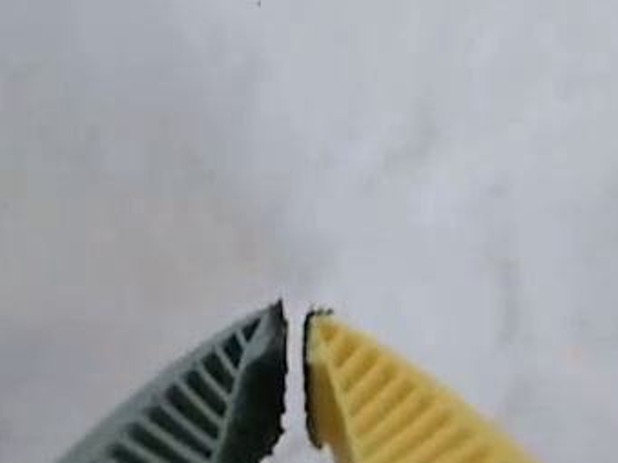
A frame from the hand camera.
As seen in the photo, which lies farther from the camera: point [374, 387] or point [61, 360]? Return JSON.
Answer: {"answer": "point [61, 360]"}
depth from camera for point [518, 30]
In mm, please. Return JSON.
Answer: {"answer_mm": 187}
I need the actual distance from point [374, 387] to point [329, 128], not the on-screen one. In mm, please. Return JSON.
Answer: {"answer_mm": 79}
Tell which is farther away: point [329, 128] or point [245, 332]. Return JSON.
Answer: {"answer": "point [329, 128]"}
In this picture, how far from the camera is point [432, 90]? In mm, please. Return JSON.
Answer: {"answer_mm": 183}
I'd like the distance from the camera to point [314, 110]. In mm, please. Return JSON.
Answer: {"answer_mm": 181}
What is the distance between point [61, 360] and point [432, 90], measured point to point? In mm, please. Return JSON.
Answer: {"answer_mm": 97}
